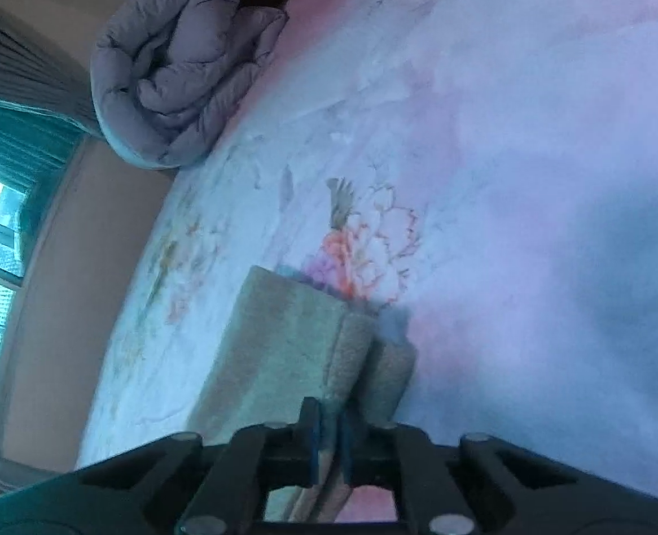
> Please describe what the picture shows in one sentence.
A black gripper is grasping a folded grey-green cloth above a bed covered with a pastel floral sheet, with a rolled grey quilt and a curtained window in the background.
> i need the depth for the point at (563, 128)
Depth: 13.1 cm.
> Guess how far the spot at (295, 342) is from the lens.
It's roughly 17.9 cm from the lens.
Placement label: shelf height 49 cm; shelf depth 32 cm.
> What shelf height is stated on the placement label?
The stated shelf height is 49 cm.
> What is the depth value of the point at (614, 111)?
Estimated at 11.3 cm.
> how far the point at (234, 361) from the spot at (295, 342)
That's roughly 4.6 cm.
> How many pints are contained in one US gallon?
Eight pints
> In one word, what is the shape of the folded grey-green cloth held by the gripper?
Rectangular
